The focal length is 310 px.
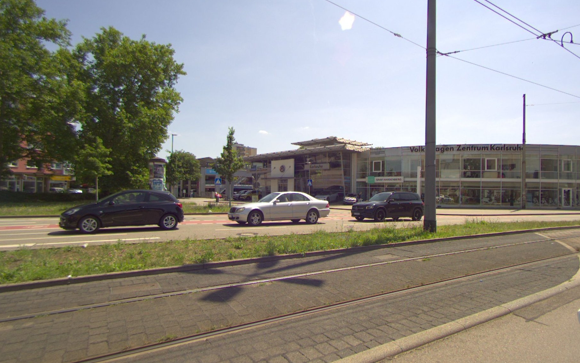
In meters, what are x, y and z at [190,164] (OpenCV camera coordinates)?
(-23.54, -3.81, 74.46)

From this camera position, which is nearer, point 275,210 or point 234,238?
point 234,238

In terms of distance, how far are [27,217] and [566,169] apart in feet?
165

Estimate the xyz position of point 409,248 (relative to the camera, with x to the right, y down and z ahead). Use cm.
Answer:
(303, 164, 795)

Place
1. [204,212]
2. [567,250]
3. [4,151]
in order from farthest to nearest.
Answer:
[4,151] > [204,212] > [567,250]

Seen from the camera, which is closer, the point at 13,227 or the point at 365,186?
the point at 13,227

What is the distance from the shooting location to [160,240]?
309 inches

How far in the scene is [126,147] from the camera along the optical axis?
122ft

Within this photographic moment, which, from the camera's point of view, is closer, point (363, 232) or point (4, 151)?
point (363, 232)

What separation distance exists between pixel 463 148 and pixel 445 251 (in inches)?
1368

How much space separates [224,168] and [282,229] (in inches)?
642

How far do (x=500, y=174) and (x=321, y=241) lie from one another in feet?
124

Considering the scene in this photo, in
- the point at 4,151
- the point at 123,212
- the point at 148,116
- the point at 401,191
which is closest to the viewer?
the point at 123,212

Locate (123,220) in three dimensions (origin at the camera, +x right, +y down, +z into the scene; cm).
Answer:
(-583, 132, 1091)

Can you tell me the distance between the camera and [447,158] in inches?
1606

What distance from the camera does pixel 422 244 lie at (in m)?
8.53

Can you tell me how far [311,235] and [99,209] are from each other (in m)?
7.21

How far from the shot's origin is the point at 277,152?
4952cm

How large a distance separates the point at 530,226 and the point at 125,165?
124 feet

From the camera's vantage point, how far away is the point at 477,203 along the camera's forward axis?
36.9 meters

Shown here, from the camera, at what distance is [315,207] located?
599 inches

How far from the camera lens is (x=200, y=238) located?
322 inches

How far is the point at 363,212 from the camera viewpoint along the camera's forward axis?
16.7 meters
